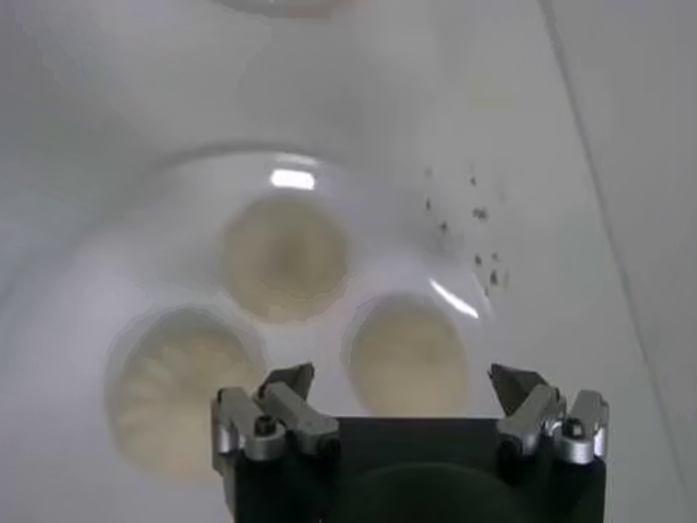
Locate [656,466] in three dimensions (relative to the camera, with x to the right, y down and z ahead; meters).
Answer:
(0.268, 0.178, 0.382)

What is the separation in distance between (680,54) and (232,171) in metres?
0.40

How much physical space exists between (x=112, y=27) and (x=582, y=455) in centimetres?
36.1

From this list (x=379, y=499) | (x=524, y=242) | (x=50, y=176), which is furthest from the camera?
(x=524, y=242)

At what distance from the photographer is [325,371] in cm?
31.6

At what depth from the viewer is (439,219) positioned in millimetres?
360

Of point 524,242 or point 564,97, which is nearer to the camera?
point 524,242

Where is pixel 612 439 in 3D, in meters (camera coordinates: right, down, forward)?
(0.223, 0.150, 0.374)

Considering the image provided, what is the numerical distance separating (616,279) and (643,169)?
10.4 centimetres

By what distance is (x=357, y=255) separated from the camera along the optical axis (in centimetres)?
33.6

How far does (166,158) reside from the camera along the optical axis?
0.31 m

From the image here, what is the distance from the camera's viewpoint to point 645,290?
40.9 cm

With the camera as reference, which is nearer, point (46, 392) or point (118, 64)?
point (46, 392)

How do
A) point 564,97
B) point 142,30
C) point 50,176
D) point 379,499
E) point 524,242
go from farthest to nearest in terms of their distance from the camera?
point 564,97 > point 524,242 > point 142,30 > point 50,176 > point 379,499

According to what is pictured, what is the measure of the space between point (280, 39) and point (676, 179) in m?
0.35

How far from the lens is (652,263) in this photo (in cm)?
40.2

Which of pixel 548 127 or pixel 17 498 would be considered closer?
pixel 17 498

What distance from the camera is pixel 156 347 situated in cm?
28.9

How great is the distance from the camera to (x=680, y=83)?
0.39m

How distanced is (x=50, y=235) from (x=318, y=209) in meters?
0.16

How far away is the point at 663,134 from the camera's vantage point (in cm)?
39.3

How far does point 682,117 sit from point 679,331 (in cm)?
18.8

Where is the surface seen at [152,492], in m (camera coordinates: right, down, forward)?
(-0.113, 0.134, 0.275)
